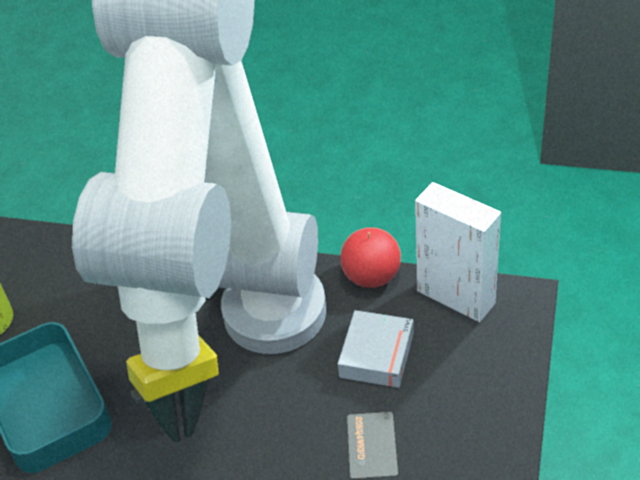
> The card at x=372, y=445 is how far from the camera?
[A] 4 ft [B] 2 ft
A
> In terms of distance from the camera, does the tray at x=47, y=399 exceed the spot at x=379, y=155?
[A] Yes [B] No
B
> Is the box at x=376, y=348 less than 2 ft from the camera?
[A] Yes [B] No
B
> Kindly provide the distance between the spot at x=379, y=155 and the box at x=376, y=348.
[A] 4 ft [B] 2 ft
A
> How far is the spot at x=599, y=293 from me, looking through this camera?
[A] 3 ft [B] 7 ft [C] 2 ft [D] 1 ft
B
